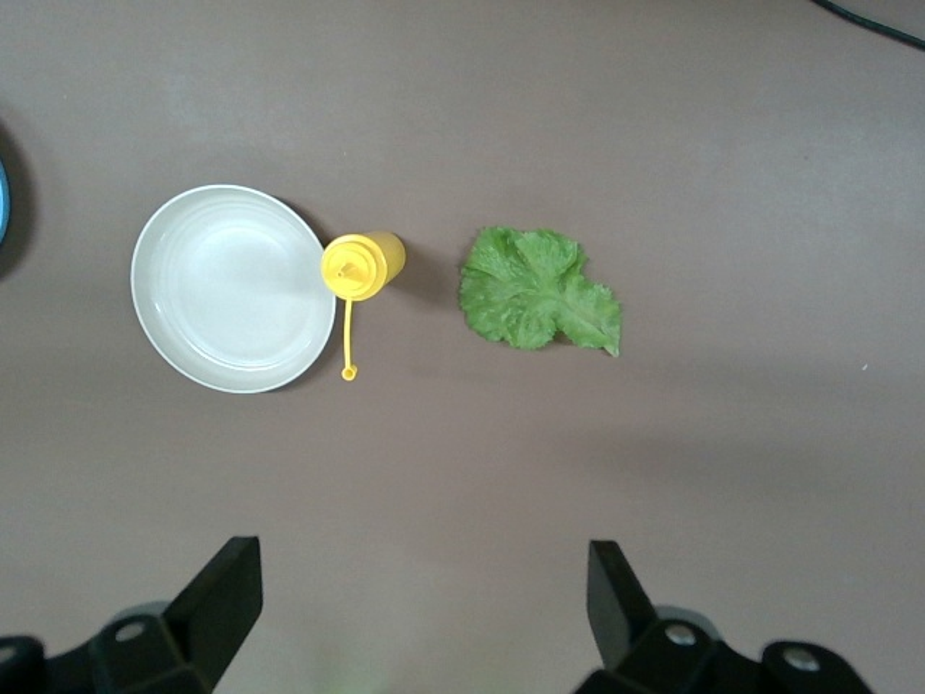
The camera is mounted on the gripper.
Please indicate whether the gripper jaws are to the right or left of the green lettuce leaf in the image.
left
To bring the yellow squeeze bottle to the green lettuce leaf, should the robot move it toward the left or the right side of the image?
right
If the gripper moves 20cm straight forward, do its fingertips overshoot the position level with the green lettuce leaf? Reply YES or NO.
NO.
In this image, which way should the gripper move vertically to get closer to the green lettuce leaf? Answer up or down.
up
